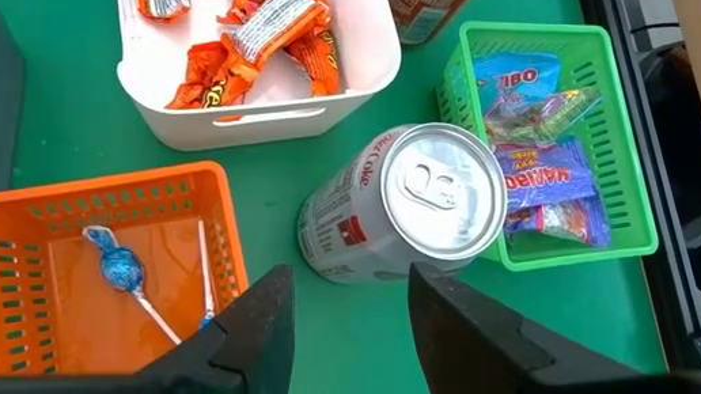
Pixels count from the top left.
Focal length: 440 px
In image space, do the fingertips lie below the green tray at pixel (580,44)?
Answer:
yes
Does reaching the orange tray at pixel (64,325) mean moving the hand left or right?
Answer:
left
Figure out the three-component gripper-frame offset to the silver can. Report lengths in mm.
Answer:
28 mm to the right, then 0 mm up, then 58 mm forward
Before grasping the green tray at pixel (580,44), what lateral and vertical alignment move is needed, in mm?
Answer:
176 mm to the right, then 60 mm up
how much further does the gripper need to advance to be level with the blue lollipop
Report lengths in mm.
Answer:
112 mm
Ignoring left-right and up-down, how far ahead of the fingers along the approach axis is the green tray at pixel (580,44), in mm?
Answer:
221 mm
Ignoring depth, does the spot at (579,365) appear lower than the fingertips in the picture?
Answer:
yes
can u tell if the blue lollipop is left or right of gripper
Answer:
left
